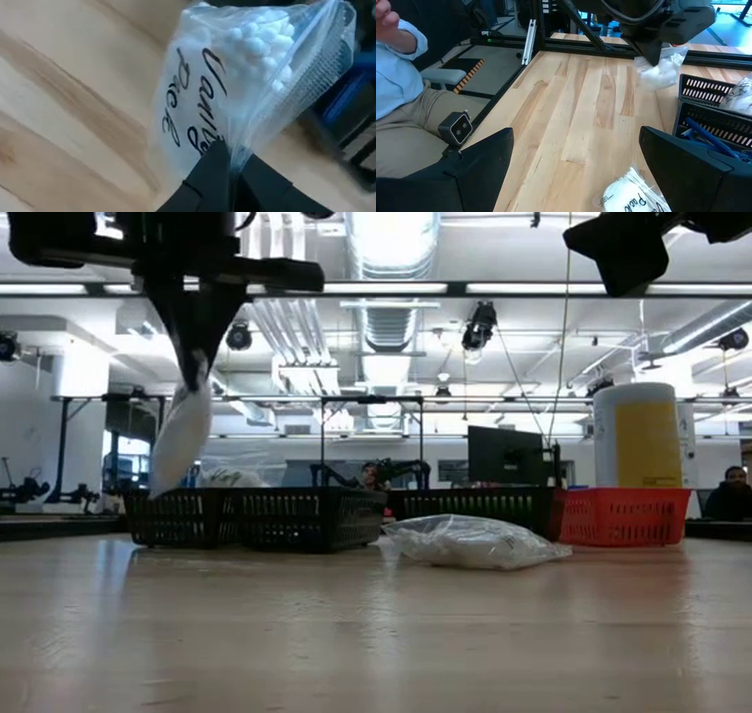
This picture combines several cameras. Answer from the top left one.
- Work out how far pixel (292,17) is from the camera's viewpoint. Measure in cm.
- 11.1cm or so.
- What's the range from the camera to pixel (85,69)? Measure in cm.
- That's 22.4cm.
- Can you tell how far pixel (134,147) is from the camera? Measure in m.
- Somewhere near 0.226m.
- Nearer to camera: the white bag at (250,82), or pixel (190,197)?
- Pixel (190,197) is in front.
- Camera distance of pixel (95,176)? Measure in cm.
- I'd estimate 22.2cm.
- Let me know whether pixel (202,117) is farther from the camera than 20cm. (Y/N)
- N
